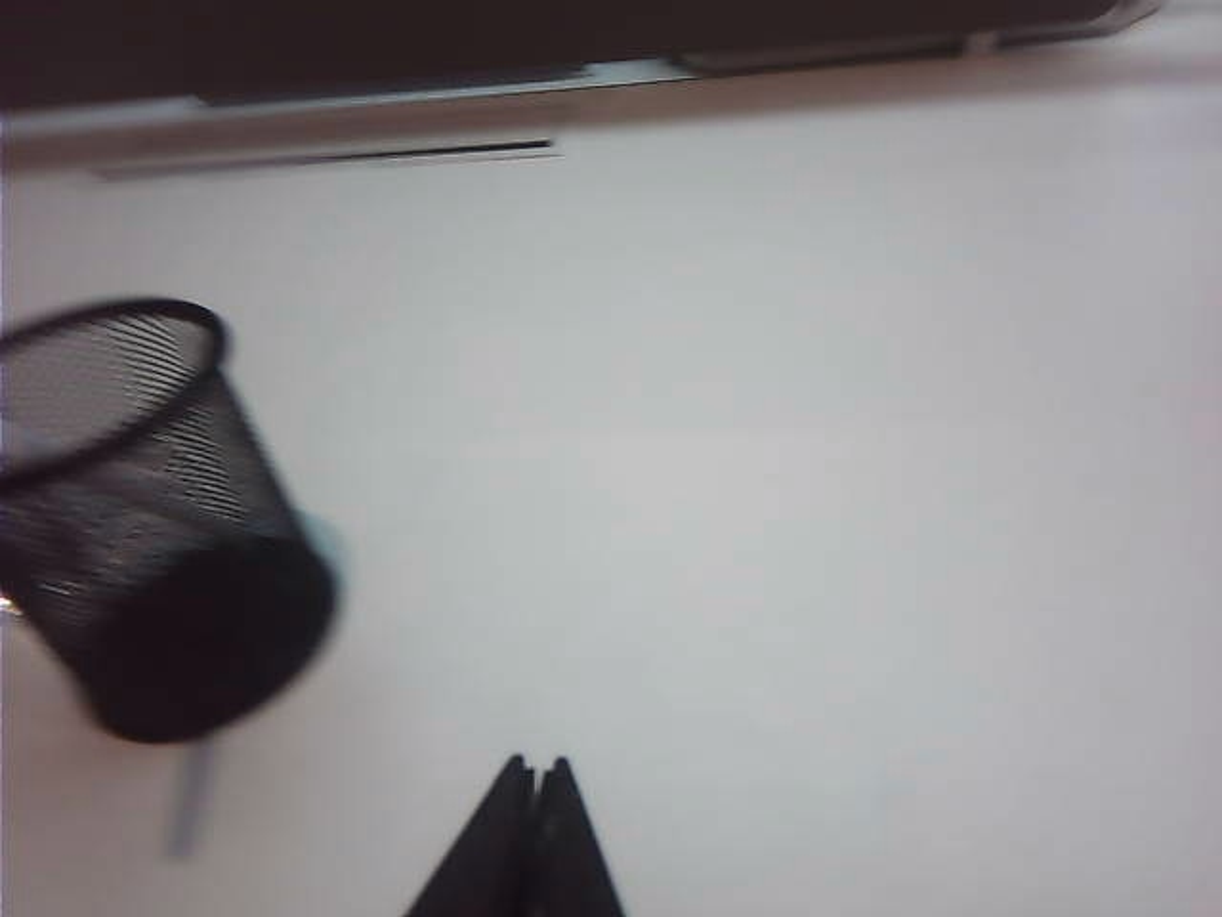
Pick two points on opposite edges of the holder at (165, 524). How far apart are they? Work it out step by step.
Physical span ≈ 13.3 cm
Edge pixels: (47, 316), (232, 723)
Span in pixels = √((232 − 47)² + (723 − 316)²) = 447 px
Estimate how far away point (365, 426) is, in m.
0.372
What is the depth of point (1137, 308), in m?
0.372
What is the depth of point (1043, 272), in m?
0.405
